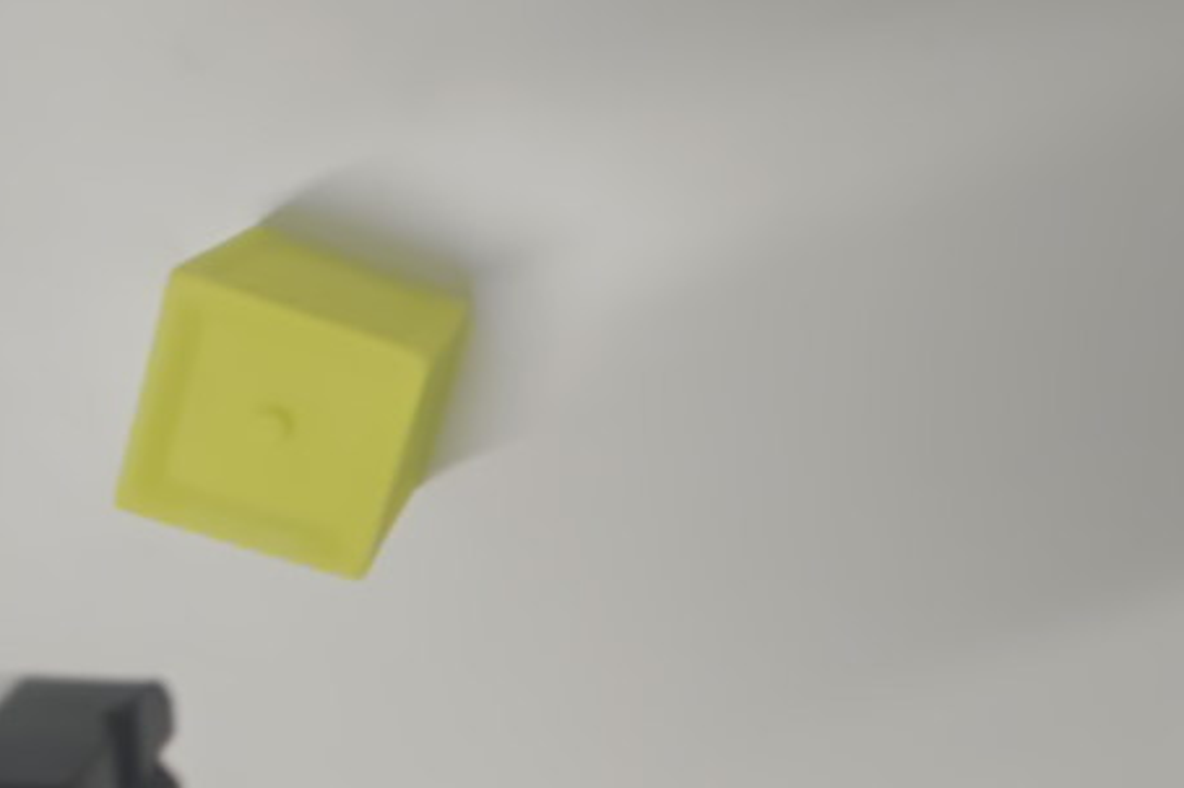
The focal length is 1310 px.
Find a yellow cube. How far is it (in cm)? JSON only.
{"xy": [300, 373], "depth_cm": 27.3}
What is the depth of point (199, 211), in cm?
31.6
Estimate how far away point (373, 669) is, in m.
0.350
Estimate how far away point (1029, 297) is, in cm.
32.2
